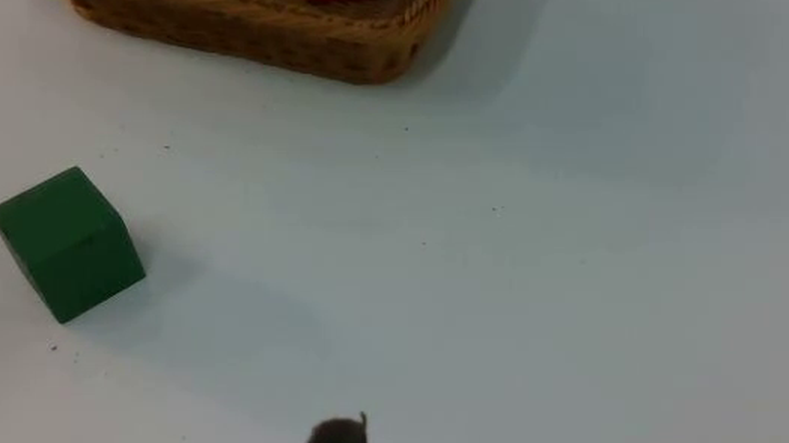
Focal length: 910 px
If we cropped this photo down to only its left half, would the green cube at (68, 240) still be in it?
yes

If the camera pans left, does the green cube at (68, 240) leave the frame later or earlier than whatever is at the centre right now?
later

